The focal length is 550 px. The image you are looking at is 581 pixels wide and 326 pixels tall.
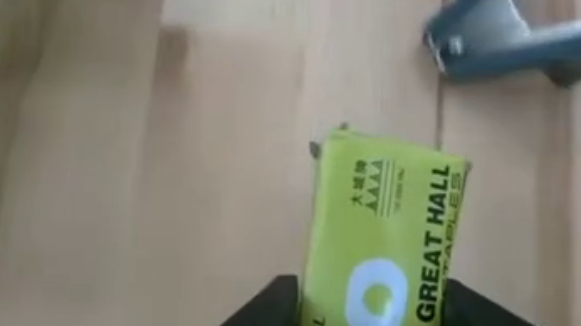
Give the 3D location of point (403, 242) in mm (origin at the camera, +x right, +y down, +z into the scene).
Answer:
(20, 14, 93)

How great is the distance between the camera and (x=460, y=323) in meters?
0.084

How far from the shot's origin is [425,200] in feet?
0.309

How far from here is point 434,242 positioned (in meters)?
0.093

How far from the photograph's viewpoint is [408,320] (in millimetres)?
91

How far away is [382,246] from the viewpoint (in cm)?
9.3

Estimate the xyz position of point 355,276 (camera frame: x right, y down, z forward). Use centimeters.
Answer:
(1.1, 2.0, 9.2)

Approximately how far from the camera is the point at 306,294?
0.304 feet

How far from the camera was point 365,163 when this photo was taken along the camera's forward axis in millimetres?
96

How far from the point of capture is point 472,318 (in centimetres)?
8.3

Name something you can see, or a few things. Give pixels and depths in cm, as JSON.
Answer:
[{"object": "yellow-green staple box", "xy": [380, 278], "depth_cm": 9.2}, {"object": "dark stapler remover", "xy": [489, 31], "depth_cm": 17.2}]
